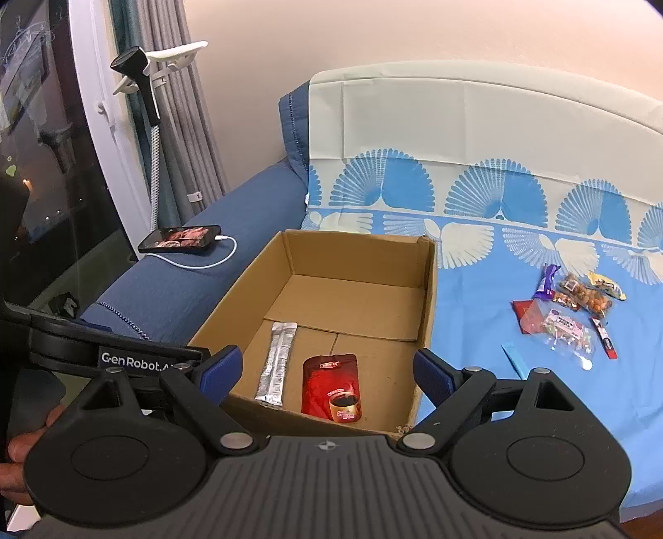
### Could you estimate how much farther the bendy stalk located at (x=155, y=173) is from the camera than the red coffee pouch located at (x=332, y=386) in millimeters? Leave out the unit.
376

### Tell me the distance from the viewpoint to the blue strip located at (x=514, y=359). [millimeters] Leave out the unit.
404

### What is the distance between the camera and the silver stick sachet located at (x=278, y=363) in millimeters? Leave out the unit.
431

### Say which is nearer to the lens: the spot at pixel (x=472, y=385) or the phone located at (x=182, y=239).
spot at pixel (x=472, y=385)

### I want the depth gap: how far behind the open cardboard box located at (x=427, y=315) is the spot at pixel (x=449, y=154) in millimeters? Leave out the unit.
284

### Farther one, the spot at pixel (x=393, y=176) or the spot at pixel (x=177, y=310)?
spot at pixel (x=393, y=176)

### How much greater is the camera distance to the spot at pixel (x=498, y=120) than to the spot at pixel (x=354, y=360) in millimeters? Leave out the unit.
161

